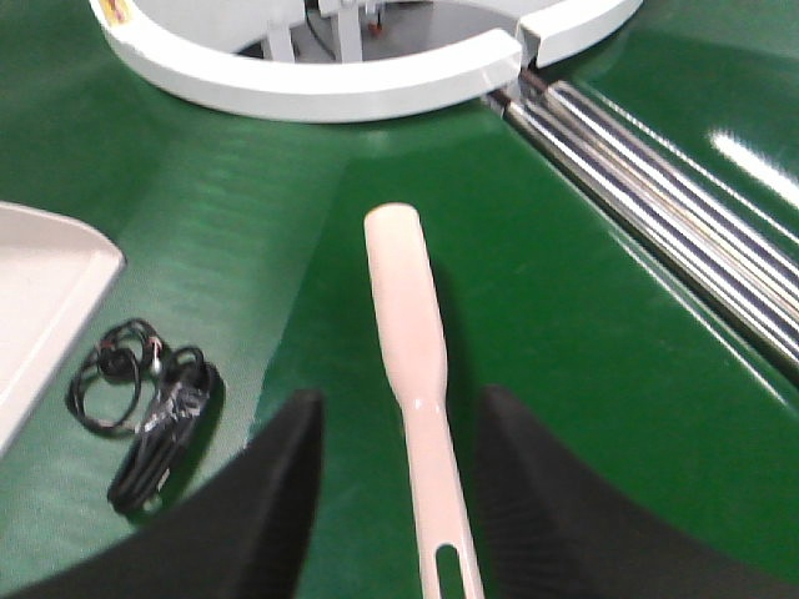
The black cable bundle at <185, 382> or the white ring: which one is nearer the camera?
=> the black cable bundle
